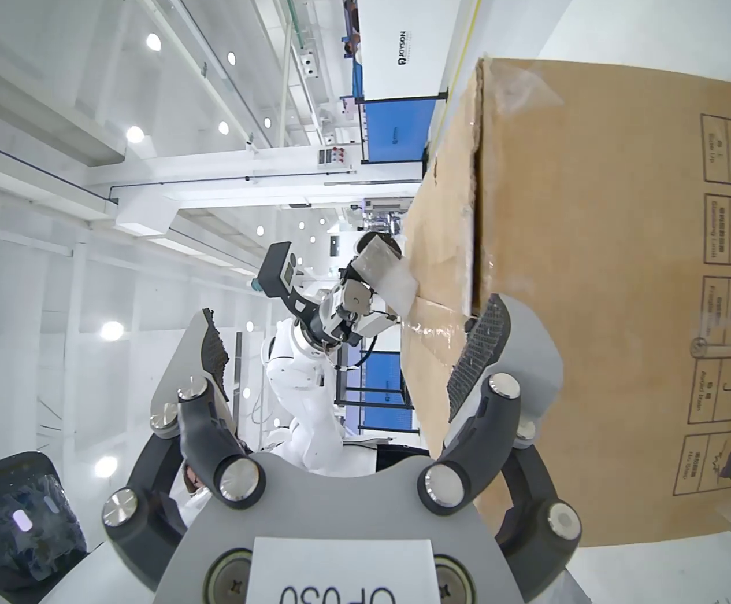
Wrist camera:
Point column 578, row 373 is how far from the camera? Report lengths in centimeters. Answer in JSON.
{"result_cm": 12.8}
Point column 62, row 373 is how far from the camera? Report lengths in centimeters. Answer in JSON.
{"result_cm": 260.3}
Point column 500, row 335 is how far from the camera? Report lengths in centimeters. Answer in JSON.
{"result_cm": 8.5}
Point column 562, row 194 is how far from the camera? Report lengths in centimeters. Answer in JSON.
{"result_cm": 12.3}
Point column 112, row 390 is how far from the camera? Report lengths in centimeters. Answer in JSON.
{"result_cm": 302.4}
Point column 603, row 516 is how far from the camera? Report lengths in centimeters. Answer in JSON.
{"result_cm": 12.7}
